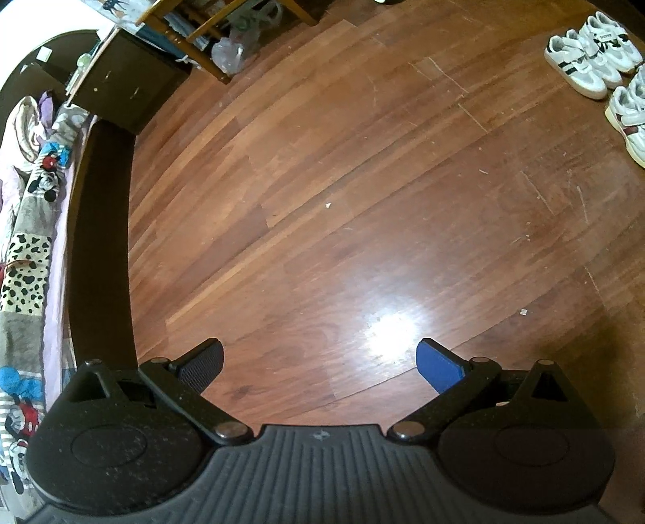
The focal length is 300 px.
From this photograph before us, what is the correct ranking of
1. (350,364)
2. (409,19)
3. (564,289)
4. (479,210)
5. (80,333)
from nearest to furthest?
(564,289)
(479,210)
(350,364)
(409,19)
(80,333)

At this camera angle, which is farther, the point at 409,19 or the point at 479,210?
the point at 409,19

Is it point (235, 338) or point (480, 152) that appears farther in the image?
point (235, 338)

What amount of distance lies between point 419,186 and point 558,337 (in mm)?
335

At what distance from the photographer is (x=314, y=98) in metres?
0.661

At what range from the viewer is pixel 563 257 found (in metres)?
0.340

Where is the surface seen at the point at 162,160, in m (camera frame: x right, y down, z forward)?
(-0.626, -0.430, 1.029)

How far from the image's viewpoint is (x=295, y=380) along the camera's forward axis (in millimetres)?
527

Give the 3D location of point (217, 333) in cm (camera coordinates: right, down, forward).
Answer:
(-23.6, 15.0, 65.5)

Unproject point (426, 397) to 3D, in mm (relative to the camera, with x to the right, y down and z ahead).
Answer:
(161, 195, 408)

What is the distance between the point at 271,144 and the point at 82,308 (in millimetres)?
778

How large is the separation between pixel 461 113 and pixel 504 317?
1.217 ft

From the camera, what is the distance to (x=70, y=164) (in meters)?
0.931

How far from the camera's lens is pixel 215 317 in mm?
668

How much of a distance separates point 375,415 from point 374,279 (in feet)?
0.736

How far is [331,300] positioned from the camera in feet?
1.723

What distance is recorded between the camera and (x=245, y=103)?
2.662 feet

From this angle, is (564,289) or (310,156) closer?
(564,289)

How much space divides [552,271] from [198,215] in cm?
82.8

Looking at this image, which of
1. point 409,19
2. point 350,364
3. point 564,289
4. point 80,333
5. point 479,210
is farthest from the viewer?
point 80,333

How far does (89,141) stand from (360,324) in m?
1.477

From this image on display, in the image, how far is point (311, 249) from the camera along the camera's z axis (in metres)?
0.569

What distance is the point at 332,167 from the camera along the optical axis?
0.586 meters
